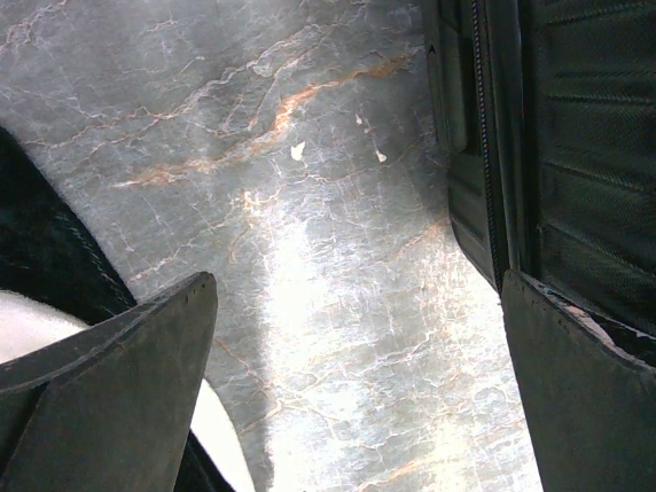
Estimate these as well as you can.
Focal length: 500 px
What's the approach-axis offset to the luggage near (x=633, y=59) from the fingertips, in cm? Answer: 2.5cm
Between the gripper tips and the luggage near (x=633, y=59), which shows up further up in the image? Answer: the luggage near (x=633, y=59)
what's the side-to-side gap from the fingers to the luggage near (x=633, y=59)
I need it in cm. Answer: 6.8cm right
